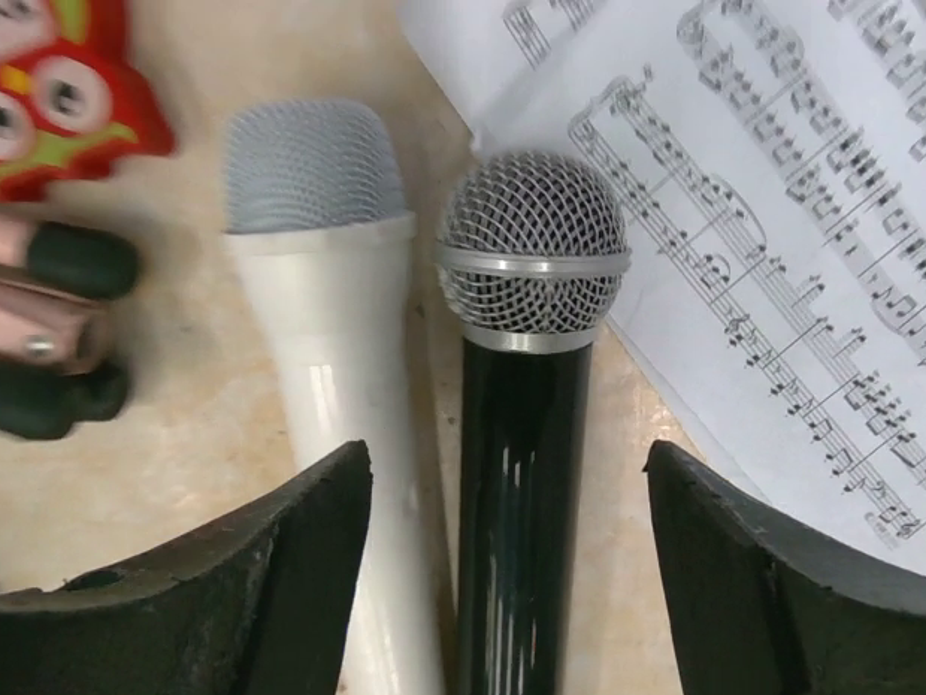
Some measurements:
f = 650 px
Given the red owl toy and the dark microphone near [533, 254], the object more distant from the gripper's fingertips is the red owl toy.
On the horizontal axis of the image, the white microphone near [323, 227] is positioned relative to the gripper on the left.
